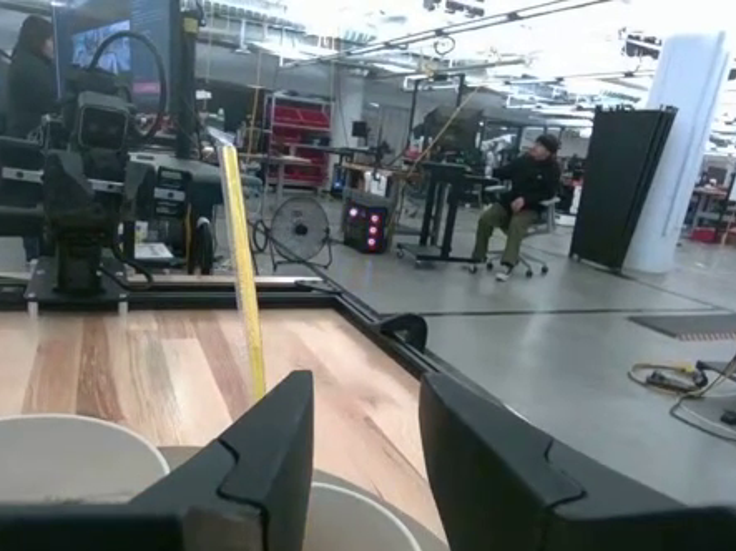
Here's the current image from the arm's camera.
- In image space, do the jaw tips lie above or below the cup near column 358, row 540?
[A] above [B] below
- [A]
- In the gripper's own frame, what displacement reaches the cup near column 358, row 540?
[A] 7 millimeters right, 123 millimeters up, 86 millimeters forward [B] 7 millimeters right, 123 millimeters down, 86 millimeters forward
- [B]
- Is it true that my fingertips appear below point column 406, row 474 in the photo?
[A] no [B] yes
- [A]
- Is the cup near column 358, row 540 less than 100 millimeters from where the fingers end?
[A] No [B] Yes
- [A]
